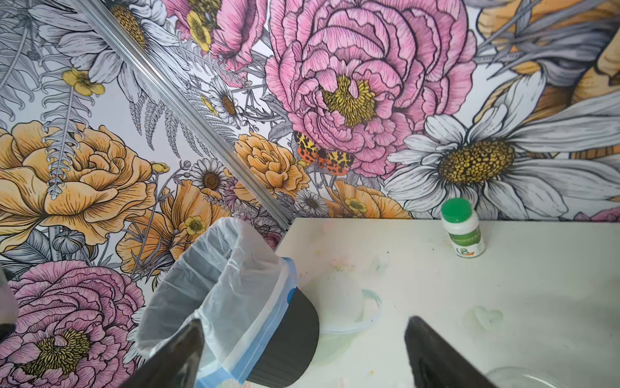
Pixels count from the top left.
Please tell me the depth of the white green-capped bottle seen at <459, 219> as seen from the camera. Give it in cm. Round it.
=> Approximately 34 centimetres.
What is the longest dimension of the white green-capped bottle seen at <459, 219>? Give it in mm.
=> 107 millimetres or so.
